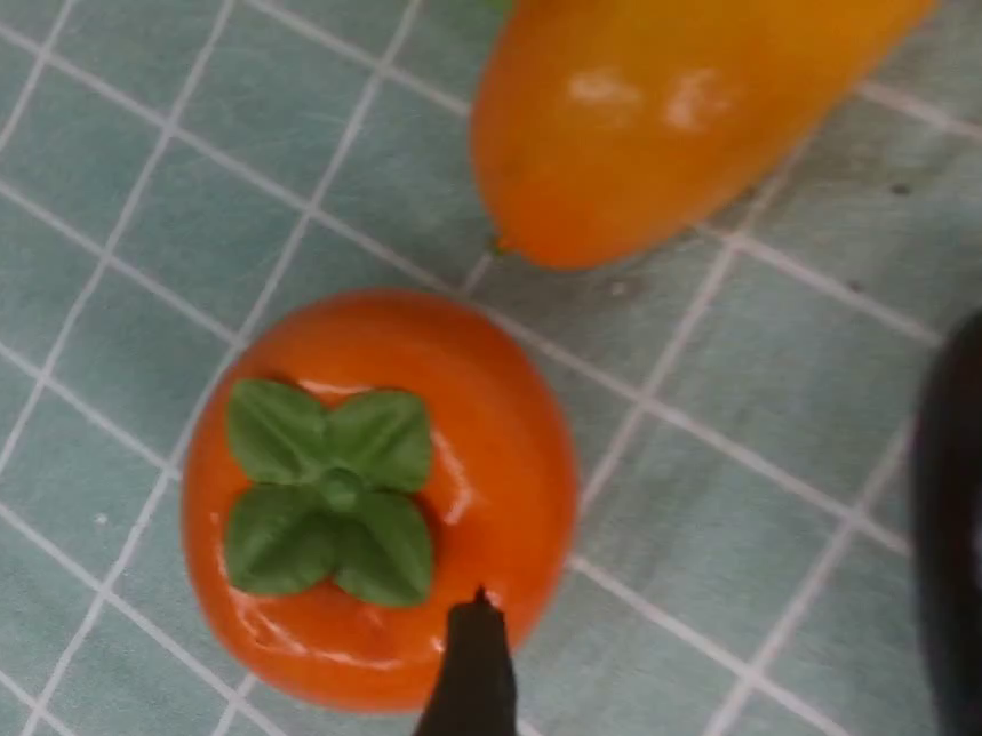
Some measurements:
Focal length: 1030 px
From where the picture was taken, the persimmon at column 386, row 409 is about 0.19 m away.
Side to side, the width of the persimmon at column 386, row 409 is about 0.08 m.
